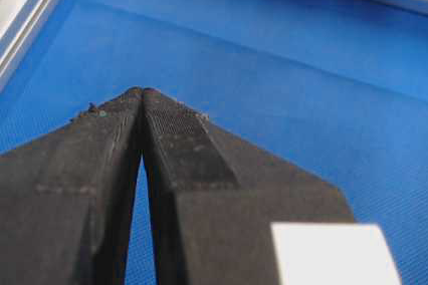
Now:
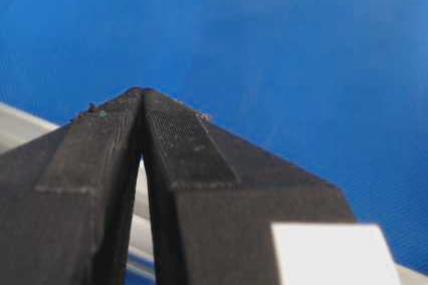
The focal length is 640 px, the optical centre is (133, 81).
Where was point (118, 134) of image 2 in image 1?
on the gripper
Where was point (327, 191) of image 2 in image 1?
on the gripper
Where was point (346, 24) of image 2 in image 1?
out of view
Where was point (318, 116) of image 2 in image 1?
out of view
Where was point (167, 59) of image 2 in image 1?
out of view
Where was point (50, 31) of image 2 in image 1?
out of view
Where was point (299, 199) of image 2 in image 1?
on the gripper
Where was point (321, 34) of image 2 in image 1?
out of view
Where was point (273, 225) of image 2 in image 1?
on the gripper
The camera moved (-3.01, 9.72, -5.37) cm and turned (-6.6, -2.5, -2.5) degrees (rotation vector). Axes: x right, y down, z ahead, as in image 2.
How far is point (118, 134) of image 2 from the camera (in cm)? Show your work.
Match in image 1: it moves with the camera, so can't triangulate
Estimated depth ~ 10.9 cm
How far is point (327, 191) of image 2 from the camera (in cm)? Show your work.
Match in image 1: it moves with the camera, so can't triangulate
Estimated depth ~ 7.5 cm
